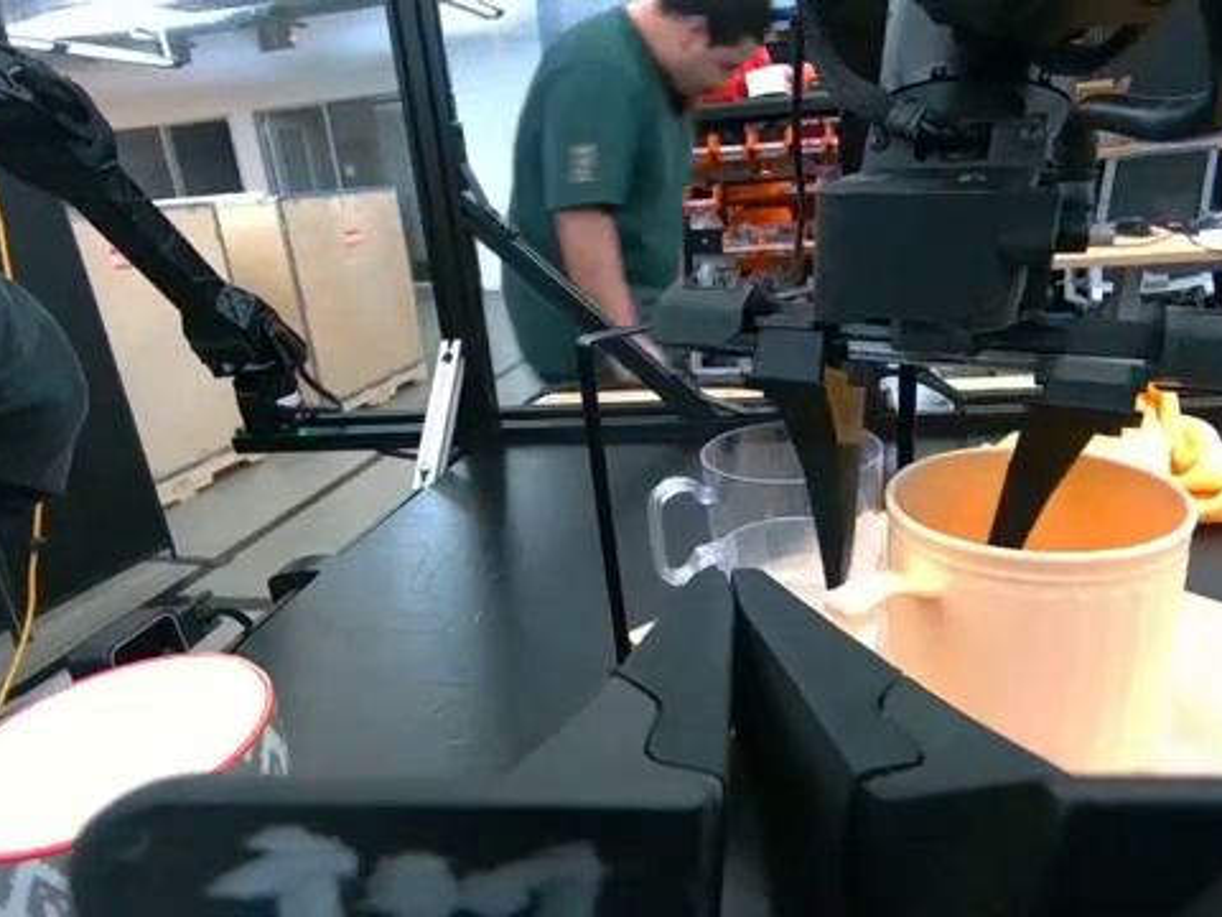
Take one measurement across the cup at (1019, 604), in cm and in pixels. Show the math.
True size ~ 8.7 cm
Edges: (874, 585), (1174, 626)
Size in pixels = sqrt((1174 - 874)**2 + (626 - 585)**2) = 303 px
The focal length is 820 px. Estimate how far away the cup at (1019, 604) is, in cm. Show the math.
Distance = focal length * true size / size in pixels = 820 * 8.7 / 303 = 23.5 cm
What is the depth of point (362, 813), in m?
0.034
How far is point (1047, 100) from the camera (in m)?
0.218
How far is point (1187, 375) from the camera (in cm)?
21.2
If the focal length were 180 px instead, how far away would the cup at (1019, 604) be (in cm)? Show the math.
Distance = focal length * true size / size in pixels = 180 * 8.7 / 303 = 5.2 cm
